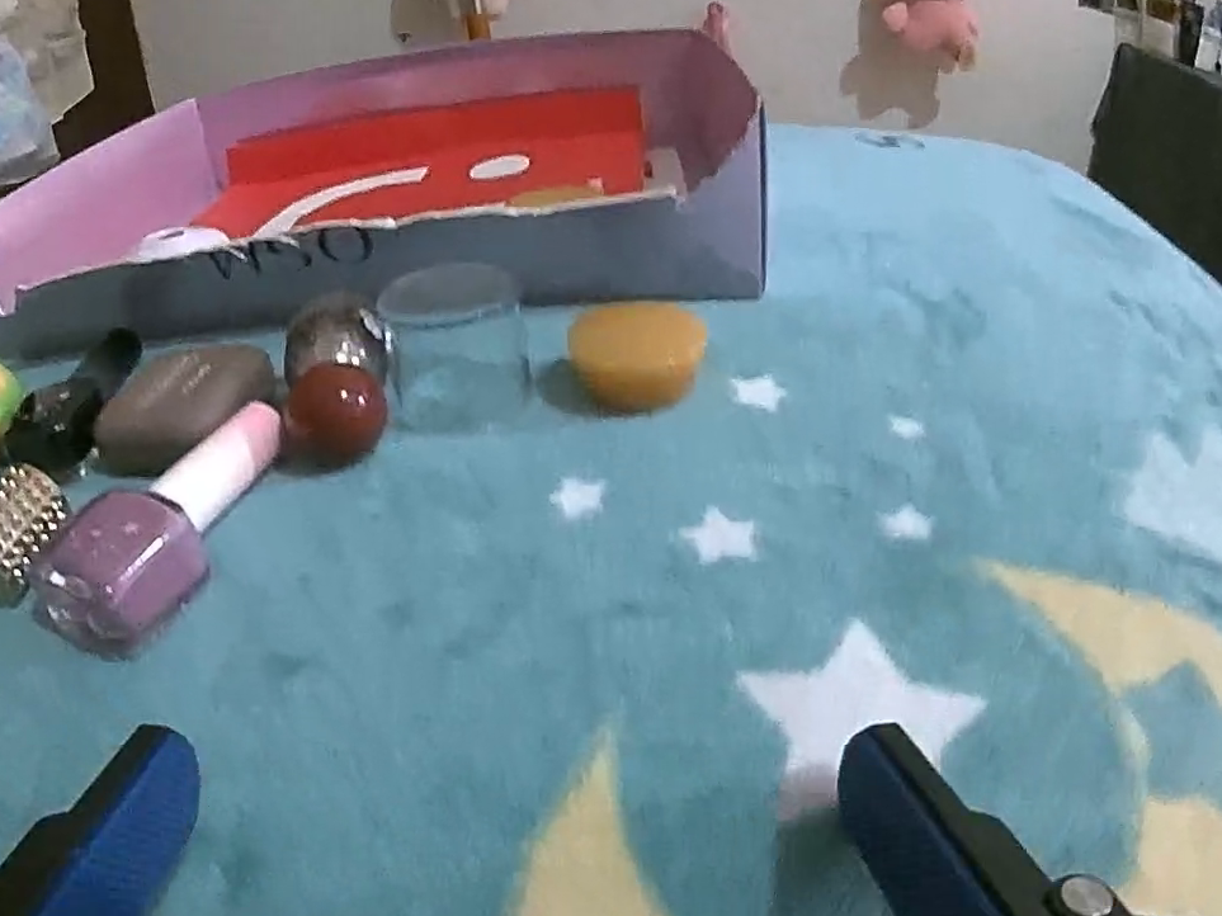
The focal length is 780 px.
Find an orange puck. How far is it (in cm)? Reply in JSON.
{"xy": [635, 354], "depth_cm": 19.5}
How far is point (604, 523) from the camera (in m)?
0.170
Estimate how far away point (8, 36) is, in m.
0.820
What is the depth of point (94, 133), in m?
1.125
